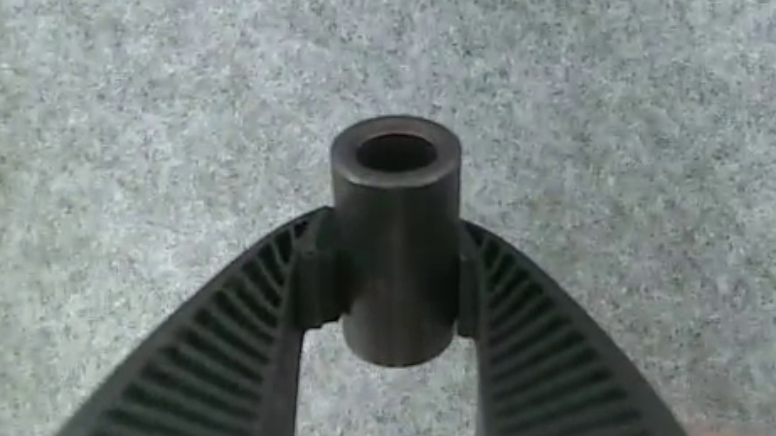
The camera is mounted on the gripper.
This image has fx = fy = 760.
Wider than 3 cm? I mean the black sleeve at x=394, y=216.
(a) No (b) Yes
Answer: a
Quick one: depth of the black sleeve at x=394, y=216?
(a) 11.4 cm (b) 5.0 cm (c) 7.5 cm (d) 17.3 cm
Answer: a
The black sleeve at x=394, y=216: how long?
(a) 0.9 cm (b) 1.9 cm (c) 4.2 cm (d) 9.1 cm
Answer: c
